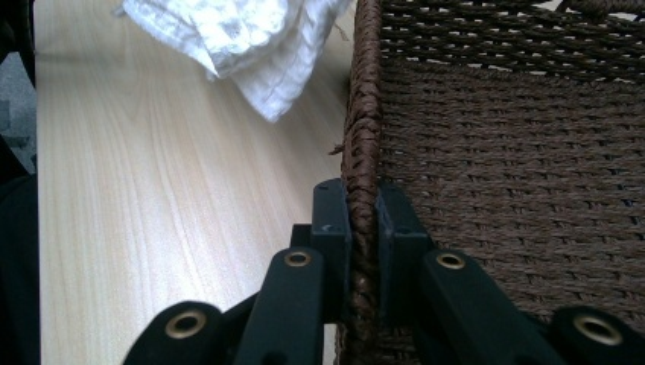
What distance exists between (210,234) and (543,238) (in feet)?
0.671

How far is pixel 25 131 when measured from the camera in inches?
40.20

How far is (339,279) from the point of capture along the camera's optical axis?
77 millimetres

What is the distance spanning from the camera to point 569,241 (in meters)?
0.199

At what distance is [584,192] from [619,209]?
2.2cm

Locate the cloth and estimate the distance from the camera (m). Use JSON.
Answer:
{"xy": [244, 38], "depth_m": 0.137}

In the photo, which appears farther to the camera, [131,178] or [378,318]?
[131,178]

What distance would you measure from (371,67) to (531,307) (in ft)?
0.504

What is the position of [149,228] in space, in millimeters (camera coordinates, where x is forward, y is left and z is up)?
(209, 109, -30)

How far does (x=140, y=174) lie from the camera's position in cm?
23.0

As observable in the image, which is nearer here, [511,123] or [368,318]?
[368,318]

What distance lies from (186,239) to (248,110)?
11.1cm

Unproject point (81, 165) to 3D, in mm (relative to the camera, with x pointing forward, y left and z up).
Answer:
(233, 171, 12)

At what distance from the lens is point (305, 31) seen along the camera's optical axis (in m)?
0.145

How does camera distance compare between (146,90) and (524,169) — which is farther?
(146,90)

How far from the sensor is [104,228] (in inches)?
8.21

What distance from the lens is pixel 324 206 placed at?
0.291 feet

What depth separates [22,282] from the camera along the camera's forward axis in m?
0.249
